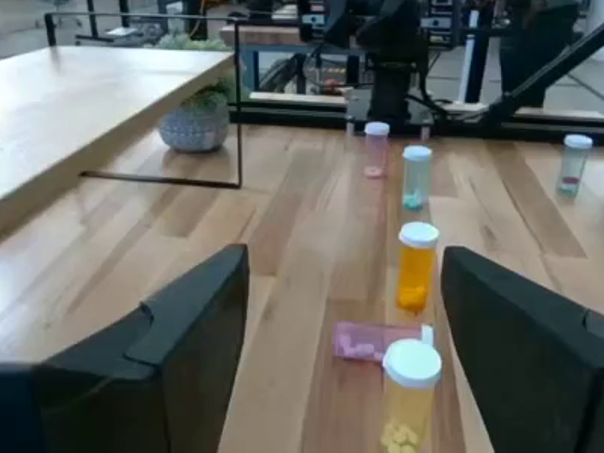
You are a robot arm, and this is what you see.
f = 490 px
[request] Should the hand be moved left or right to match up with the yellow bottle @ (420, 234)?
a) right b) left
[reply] a) right
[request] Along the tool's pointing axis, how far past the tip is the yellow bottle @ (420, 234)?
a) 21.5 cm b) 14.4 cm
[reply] a) 21.5 cm
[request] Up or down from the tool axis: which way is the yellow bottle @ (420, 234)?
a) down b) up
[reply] a) down
